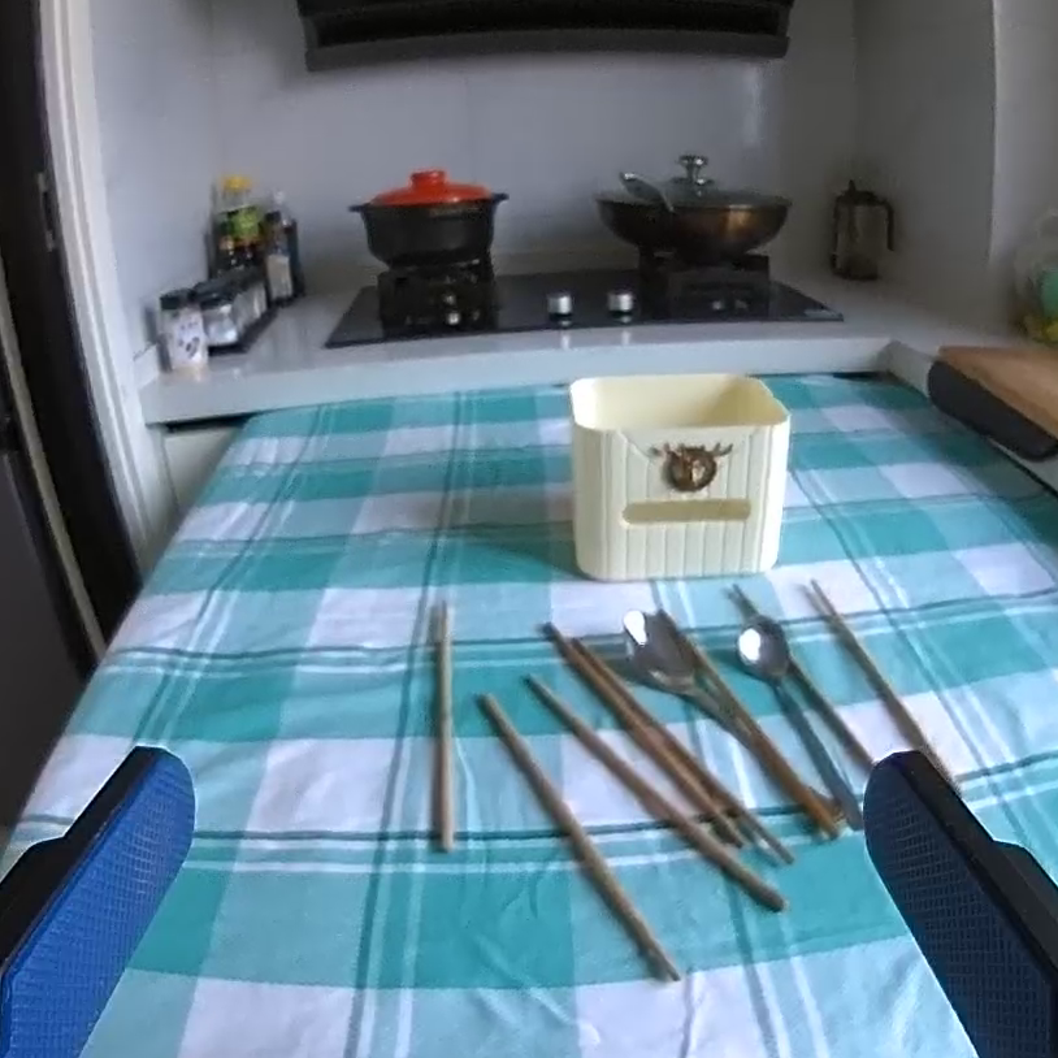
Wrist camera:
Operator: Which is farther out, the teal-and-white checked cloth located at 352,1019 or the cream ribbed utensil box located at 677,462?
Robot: The cream ribbed utensil box.
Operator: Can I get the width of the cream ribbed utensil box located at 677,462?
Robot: Approximately 0.160 m.
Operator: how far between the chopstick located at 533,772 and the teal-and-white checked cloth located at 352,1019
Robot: Approximately 0.182 m.
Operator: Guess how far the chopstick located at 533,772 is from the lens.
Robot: Approximately 0.446 m.
